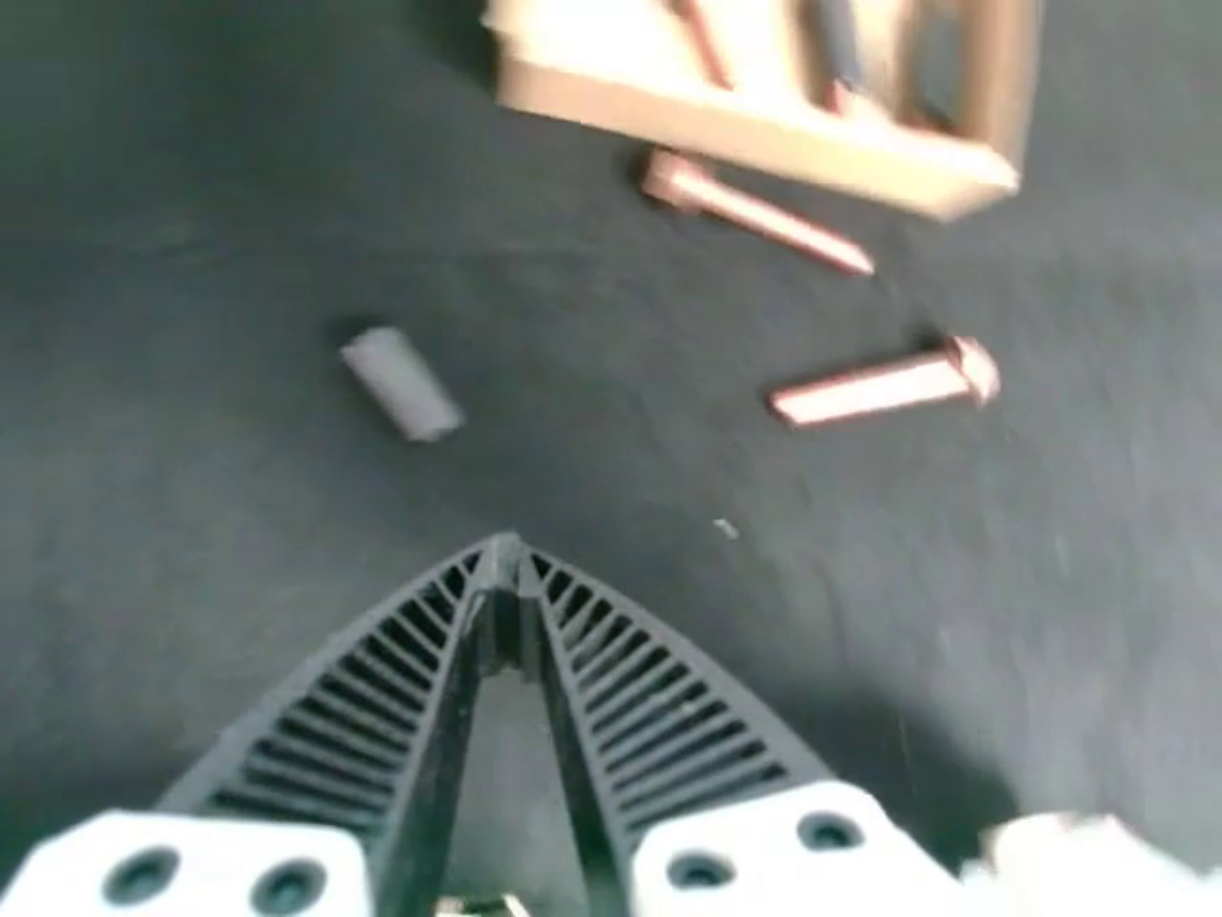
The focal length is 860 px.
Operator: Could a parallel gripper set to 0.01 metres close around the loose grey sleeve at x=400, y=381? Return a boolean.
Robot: false
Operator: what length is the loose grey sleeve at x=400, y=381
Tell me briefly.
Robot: Roughly 0.040 metres at its longest.
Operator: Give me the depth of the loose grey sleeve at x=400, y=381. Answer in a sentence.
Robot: The loose grey sleeve at x=400, y=381 sits about 0.268 metres away.
